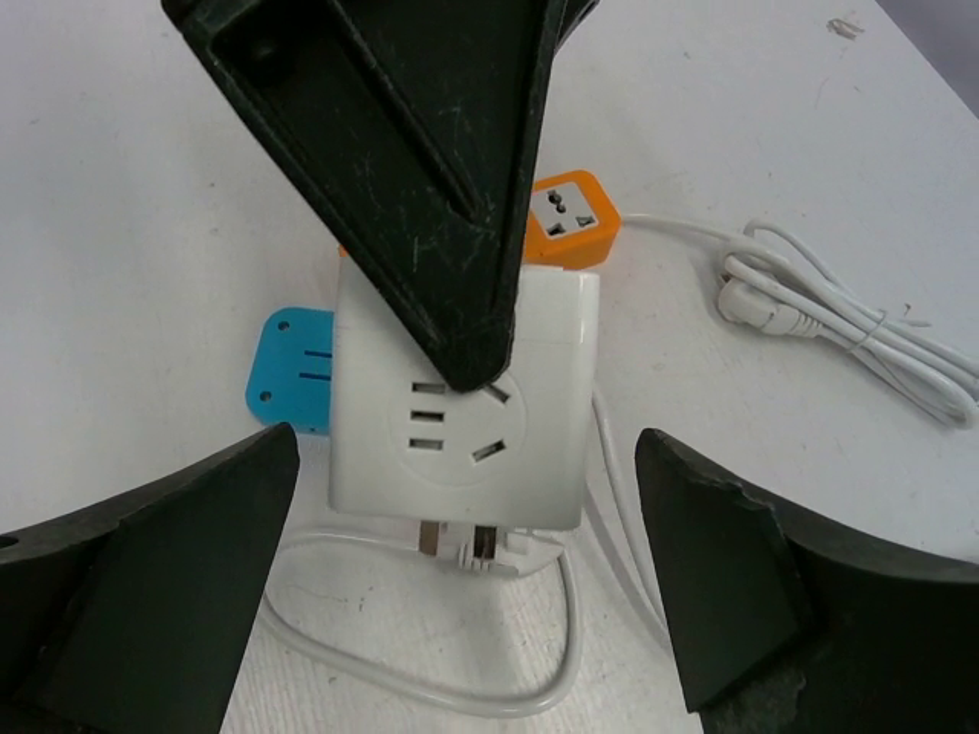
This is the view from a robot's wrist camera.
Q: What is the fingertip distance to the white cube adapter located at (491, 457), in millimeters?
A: 18
